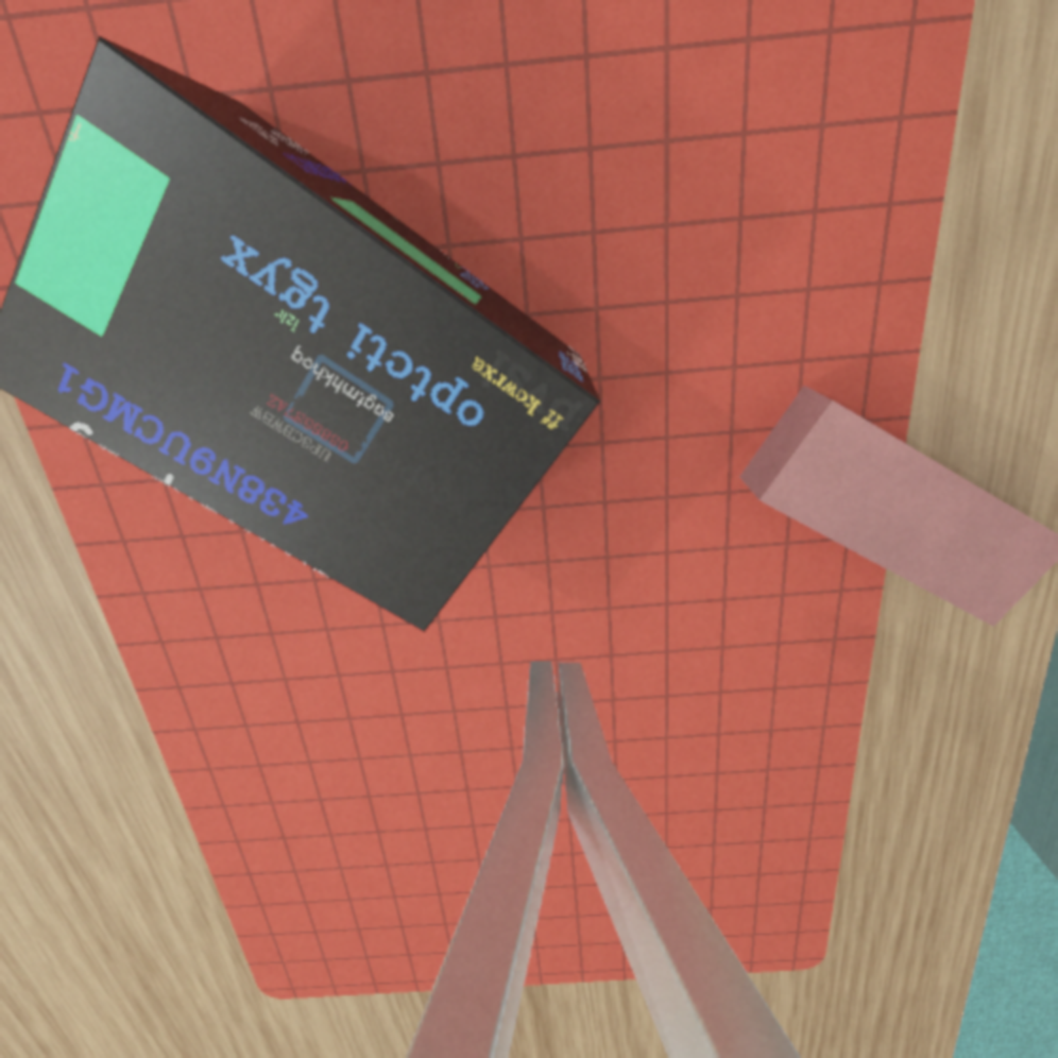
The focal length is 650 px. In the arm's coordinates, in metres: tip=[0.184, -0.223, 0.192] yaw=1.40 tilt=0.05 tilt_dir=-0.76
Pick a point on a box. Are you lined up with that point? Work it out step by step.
Box: pixel (278, 342)
Spot straight below the gripper: (542, 482)
Gap right in the image ≈ -0.060 m
Gap up in the image ≈ 0.055 m
Image right, in the arm's axes = (cos(yaw), sin(yaw)) = (cos(1.40), sin(1.40)) = (0.170, 0.985)
Image up, in the arm's axes = (-sin(yaw), cos(yaw)) = (-0.985, 0.170)
Move = gap right × image right + gap up × image up = -0.060 × (0.170, 0.985) + 0.055 × (-0.985, 0.170) = (-0.064, -0.050) m
New position = tip + move = (0.184, -0.223) + (-0.064, -0.050) = (0.120, -0.273) m
Length of the move = √((-0.064)² + (-0.050)²) = 0.081 m
Lined up (within 0.02 m)? 0.081 ≥ 0.02, so no
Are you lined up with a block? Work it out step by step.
Block: pixel (898, 509)
Spot straight below the gripper: (542, 482)
Gap right in the image ≈ 0.112 m
Gap up in the image ≈ 0.002 m
Image right, in the arm's axes = (cos(yaw), sin(yaw)) = (cos(1.40), sin(1.40)) = (0.170, 0.985)
Image up, in the arm's axes = (-sin(yaw), cos(yaw)) = (-0.985, 0.170)
Move = gap right × image right + gap up × image up = 0.112 × (0.170, 0.985) + 0.002 × (-0.985, 0.170) = (0.017, 0.111) m
New position = tip + move = (0.184, -0.223) + (0.017, 0.111) = (0.201, -0.112) m
Length of the move = √(0.017² + 0.111²) = 0.112 m
Lined up (within 0.02 m)? 0.112 ≥ 0.02, so no
